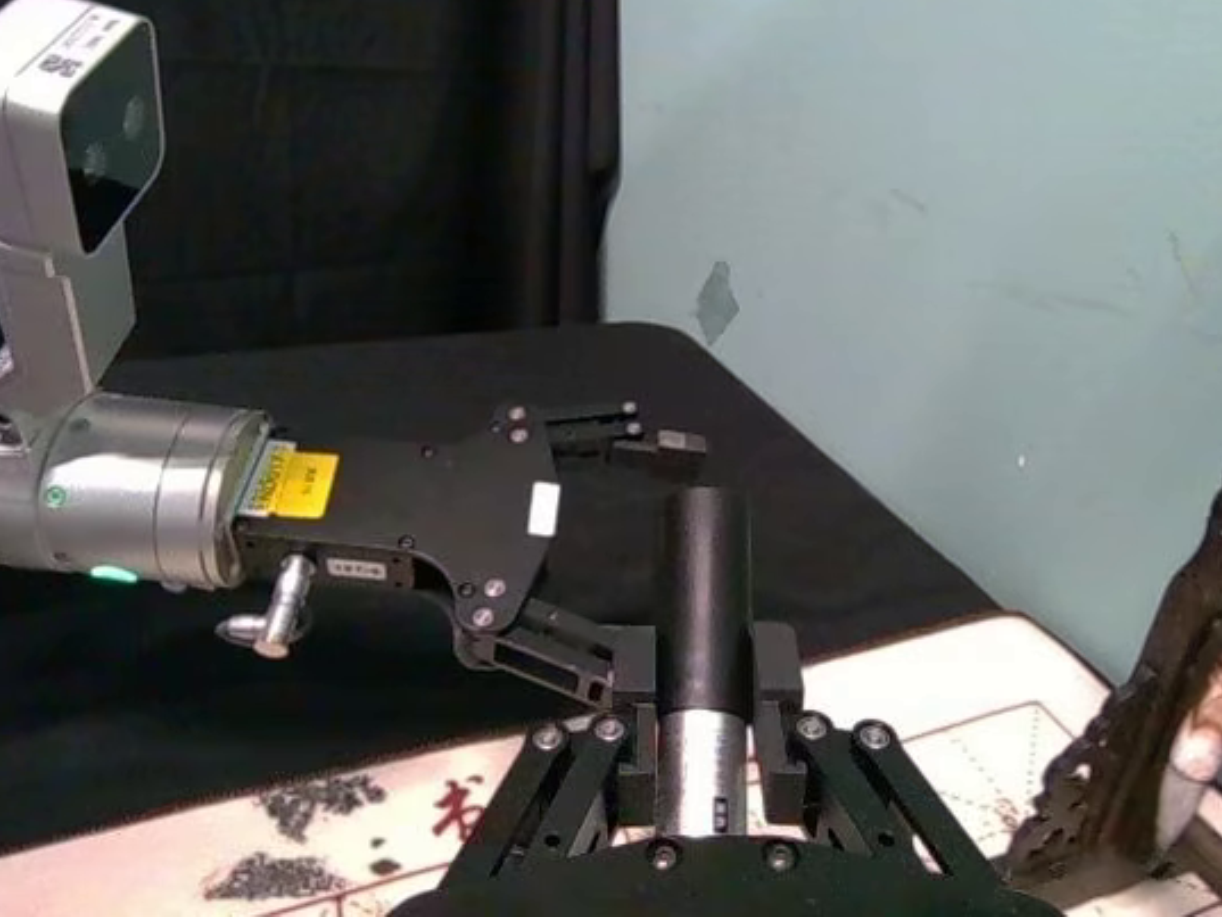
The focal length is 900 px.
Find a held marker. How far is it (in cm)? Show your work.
Pixel: (706, 579)
Edge pixels: (658, 660), (749, 661)
Size in pixels = √((749 − 658)² + (661 − 660)²) = 91 px
Real size ≈ 1.6 cm
Depth = focal length × real size ÷ size in pixels = 900 × 1.6 ÷ 91 = 15.8 cm
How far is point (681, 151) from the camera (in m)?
0.782
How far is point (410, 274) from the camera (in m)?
0.885
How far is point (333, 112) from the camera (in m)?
0.786
